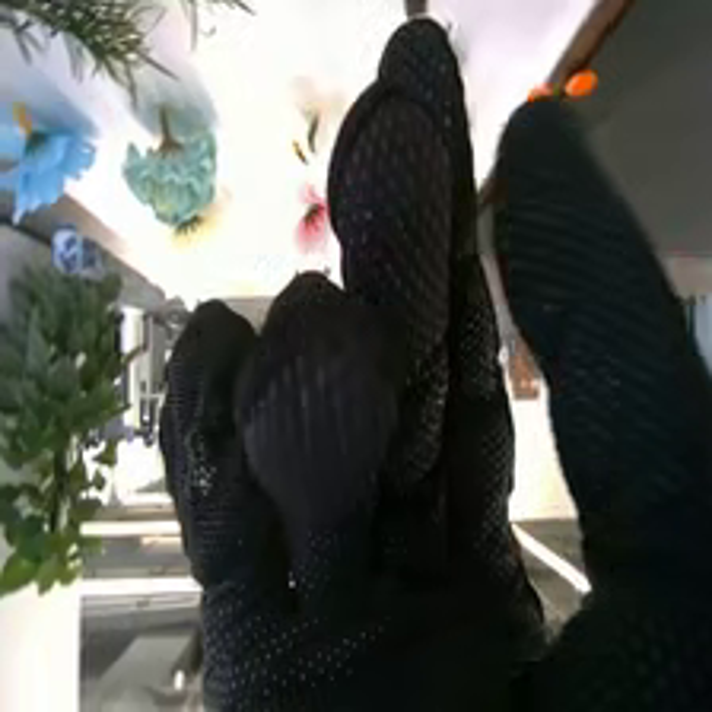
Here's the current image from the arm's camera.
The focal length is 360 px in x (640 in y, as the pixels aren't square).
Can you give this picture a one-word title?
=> Reaching
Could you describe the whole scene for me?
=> A dark gloved hand or gripper fills much of the view, with its fingers pointing upward. Around it are colourful flowers hanging against a bright white background, along with leafy greenery on the left. Behind it is a blurry, brightly lit indoor space.
Length of the straight line joining the teal flower at 173,173 and the point at 208,150? A rough figure will do.
=> 2 cm
Given 10 cm, is the teal flower at 173,173 nearer the camera than that? (Y/N)
=> N
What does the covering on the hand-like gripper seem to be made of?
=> It looks like a stretchy knitted fabric with a pattern of small raised dots.
Tell me how far it is between the point at 166,122 and the point at 255,96. A rough figure will do.
=> 5 cm
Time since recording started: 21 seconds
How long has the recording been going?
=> 21 seconds
